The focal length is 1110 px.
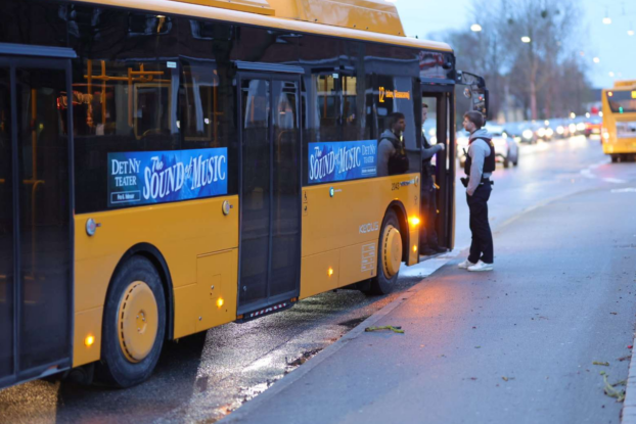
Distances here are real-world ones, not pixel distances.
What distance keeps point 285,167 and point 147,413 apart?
3122mm

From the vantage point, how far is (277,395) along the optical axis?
22.9 ft

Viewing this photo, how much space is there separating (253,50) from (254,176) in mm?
1019

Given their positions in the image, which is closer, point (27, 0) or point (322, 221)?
point (27, 0)

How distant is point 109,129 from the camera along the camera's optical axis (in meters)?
7.11

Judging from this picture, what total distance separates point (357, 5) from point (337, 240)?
2644mm

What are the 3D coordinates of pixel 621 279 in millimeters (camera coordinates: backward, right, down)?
(-12071, 3296, 734)

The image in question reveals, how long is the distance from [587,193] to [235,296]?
1944cm

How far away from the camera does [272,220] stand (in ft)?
30.5

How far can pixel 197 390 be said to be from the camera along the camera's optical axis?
300 inches

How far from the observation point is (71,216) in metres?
6.72

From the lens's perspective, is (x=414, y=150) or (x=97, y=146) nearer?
(x=97, y=146)

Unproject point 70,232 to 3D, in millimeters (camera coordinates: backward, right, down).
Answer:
(-6717, -1499, 124)

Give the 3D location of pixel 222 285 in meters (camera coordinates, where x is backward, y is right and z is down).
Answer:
(-8.55, -0.74, 0.57)

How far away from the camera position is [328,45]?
10.5 m

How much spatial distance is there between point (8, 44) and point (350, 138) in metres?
5.08

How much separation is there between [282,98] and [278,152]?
48 centimetres

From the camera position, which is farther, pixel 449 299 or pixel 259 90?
pixel 449 299

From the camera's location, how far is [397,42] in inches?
479

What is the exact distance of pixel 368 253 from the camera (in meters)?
11.5

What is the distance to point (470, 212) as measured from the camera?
1318 cm

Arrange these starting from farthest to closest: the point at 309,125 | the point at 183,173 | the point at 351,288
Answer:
1. the point at 351,288
2. the point at 309,125
3. the point at 183,173

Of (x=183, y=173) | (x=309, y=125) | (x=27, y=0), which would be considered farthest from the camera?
(x=309, y=125)
